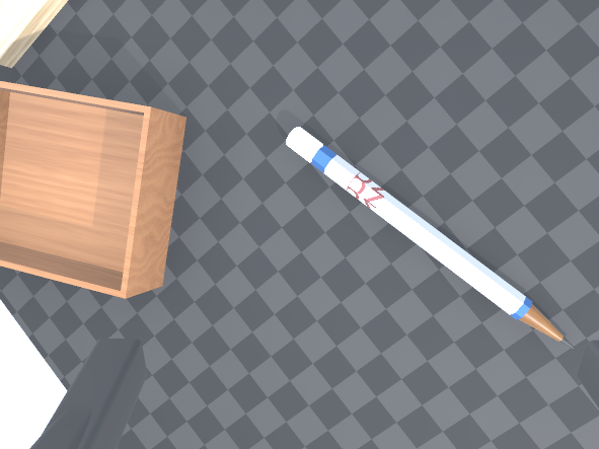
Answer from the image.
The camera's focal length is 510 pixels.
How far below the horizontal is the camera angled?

74°.

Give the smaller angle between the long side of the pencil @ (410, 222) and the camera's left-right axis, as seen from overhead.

36°.

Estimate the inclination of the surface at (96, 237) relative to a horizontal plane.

0°.

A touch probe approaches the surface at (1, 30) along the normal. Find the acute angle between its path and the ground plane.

90°.

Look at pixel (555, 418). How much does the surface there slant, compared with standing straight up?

90°.

